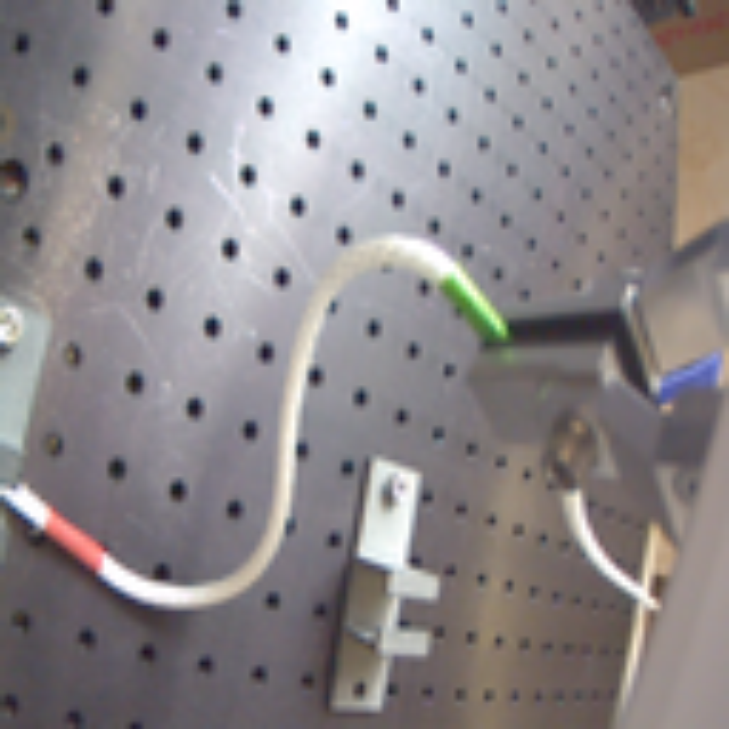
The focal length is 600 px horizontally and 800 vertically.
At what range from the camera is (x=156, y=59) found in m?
0.210

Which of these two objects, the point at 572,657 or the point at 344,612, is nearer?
the point at 344,612

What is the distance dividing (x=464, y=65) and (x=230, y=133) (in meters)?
0.147

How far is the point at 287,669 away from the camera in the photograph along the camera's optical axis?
0.244 meters

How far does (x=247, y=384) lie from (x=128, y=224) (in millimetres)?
67

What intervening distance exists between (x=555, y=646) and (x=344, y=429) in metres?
0.197

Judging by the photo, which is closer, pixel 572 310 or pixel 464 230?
pixel 572 310

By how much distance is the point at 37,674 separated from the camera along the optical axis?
182 mm

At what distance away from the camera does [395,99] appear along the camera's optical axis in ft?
0.919

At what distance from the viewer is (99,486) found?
0.198 meters

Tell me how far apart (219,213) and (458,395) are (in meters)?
0.141

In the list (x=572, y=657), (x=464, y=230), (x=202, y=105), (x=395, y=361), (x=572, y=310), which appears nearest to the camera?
(x=572, y=310)

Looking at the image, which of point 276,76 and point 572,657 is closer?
point 276,76

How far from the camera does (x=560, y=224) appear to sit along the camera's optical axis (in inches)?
14.17

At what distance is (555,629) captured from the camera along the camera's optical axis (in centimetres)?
35.6

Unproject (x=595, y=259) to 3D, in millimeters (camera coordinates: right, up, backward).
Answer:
(152, 56, -383)

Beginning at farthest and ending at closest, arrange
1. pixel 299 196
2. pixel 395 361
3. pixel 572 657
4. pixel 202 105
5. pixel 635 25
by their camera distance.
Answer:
1. pixel 635 25
2. pixel 572 657
3. pixel 395 361
4. pixel 299 196
5. pixel 202 105

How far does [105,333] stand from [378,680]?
16.9cm

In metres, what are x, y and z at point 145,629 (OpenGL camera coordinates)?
(-0.085, -0.074, -0.207)

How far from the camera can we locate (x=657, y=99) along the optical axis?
455 millimetres

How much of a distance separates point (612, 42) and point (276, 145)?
305 millimetres

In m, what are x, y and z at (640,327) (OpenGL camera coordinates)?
(0.055, 0.006, -0.113)

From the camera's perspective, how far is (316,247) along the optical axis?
9.97 inches
